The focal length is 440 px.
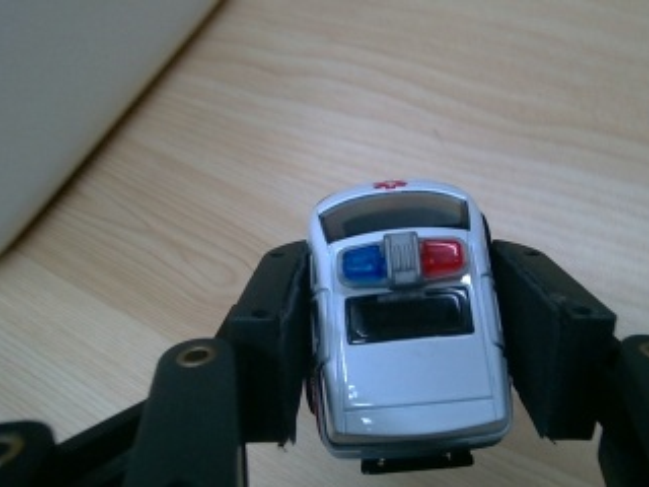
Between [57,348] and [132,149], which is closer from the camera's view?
[57,348]

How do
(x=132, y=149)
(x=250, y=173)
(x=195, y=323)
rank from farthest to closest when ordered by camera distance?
(x=132, y=149) → (x=250, y=173) → (x=195, y=323)

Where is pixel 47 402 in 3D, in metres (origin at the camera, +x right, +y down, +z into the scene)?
(-0.114, 0.066, 0.192)

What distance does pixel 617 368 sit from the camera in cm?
6.4

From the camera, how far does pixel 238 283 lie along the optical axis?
196 mm

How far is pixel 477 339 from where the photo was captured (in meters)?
0.08

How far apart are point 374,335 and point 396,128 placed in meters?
0.15

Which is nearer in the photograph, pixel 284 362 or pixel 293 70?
pixel 284 362

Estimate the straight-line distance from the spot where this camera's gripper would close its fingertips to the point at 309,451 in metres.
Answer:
0.09

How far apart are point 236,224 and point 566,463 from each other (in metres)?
0.16

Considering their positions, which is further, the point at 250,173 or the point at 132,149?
the point at 132,149

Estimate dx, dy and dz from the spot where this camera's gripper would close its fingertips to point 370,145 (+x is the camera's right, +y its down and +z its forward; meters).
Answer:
(0.004, -0.054, 0.101)

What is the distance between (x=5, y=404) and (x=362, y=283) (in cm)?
18.8

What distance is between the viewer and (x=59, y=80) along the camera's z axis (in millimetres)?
206

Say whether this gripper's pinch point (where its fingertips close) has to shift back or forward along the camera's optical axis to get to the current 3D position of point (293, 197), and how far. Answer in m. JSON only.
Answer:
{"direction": "forward", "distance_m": 0.098}

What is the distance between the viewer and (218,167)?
0.23m

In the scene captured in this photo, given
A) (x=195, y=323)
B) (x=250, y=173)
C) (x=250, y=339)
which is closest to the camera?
(x=250, y=339)

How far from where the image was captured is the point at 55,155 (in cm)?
21.8

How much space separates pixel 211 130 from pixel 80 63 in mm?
63

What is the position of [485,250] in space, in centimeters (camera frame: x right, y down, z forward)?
(3.3, 0.1, 8.8)

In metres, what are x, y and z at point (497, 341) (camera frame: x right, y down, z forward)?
(0.033, 0.019, 0.080)

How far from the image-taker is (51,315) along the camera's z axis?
0.21 meters

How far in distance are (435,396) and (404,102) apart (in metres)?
0.17

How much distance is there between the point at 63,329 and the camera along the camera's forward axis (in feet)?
0.67

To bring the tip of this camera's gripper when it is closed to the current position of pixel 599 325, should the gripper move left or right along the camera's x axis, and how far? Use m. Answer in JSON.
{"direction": "right", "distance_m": 0.025}

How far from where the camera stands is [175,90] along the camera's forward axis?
254 millimetres

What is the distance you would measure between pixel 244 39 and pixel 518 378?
24.4cm
